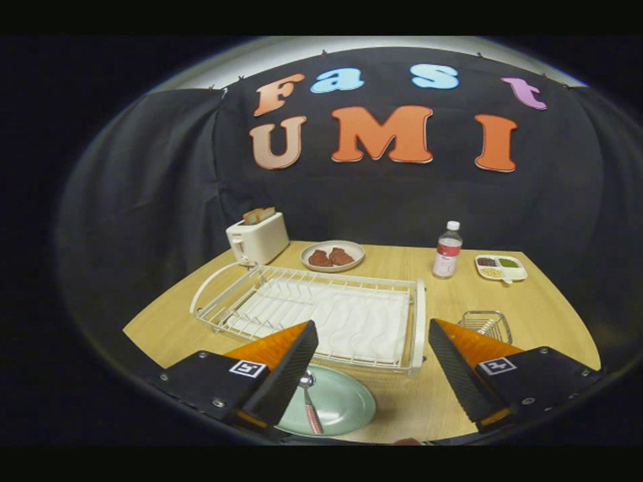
Along the camera's viewing axis, the pale green plate @ (340,405) is 215mm out.
From the camera's viewpoint, the closer of point (269,374) and the white toaster @ (258,239) is point (269,374).
Of point (236,229) and point (218,130), nearest the camera position is point (236,229).
Looking at the divided snack tray @ (501,267) and point (331,98), the one further back is point (331,98).
Along the camera's viewing axis, point (458,263) is 554mm out.
